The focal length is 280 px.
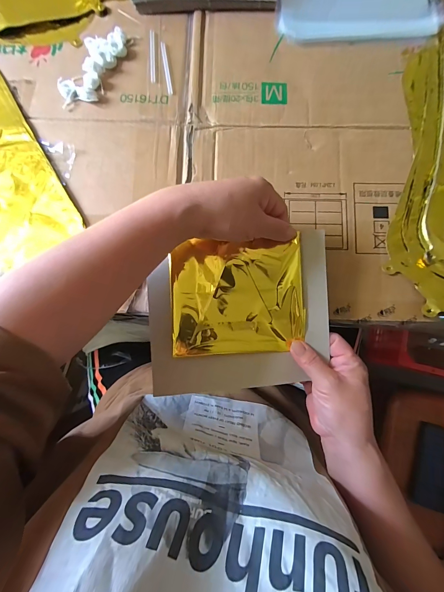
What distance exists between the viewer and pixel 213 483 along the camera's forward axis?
8.01 inches

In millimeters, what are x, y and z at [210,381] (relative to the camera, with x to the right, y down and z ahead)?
(-13, 94, 308)

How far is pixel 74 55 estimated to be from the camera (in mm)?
394

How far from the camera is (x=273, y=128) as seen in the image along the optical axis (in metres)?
0.361

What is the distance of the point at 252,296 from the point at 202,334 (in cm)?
6.7

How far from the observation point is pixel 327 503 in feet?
0.741

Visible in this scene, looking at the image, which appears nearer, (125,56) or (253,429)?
(253,429)

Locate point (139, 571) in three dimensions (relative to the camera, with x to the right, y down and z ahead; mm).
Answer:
(-43, 145, 146)

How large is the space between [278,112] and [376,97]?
130 millimetres

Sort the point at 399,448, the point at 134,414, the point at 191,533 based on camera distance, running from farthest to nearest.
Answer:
1. the point at 399,448
2. the point at 134,414
3. the point at 191,533

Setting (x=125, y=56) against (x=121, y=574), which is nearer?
(x=121, y=574)

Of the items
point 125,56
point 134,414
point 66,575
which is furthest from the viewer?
point 125,56

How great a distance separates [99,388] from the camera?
0.477 m

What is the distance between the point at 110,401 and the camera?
45.8 centimetres

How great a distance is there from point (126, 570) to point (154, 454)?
76 mm

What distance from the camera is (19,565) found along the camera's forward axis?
0.140 meters

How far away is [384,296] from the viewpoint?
1.075 ft

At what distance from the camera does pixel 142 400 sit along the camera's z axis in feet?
1.107

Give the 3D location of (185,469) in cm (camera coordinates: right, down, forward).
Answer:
(-2.7, 12.8, 20.6)

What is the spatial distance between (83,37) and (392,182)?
18.41 inches

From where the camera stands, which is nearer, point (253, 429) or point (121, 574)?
point (121, 574)

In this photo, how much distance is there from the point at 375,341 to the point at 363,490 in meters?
0.502

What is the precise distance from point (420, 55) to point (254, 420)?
0.531 meters
